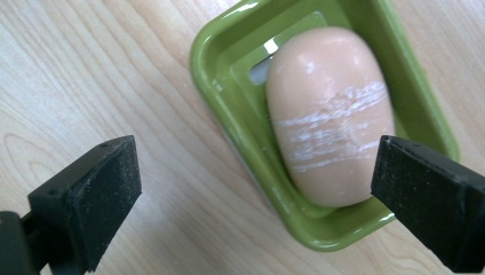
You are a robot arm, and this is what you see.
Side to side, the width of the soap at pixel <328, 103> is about 6 cm.
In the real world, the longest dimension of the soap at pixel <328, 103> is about 9 cm.
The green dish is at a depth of 13 cm.
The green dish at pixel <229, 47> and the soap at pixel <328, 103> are 6 cm apart.
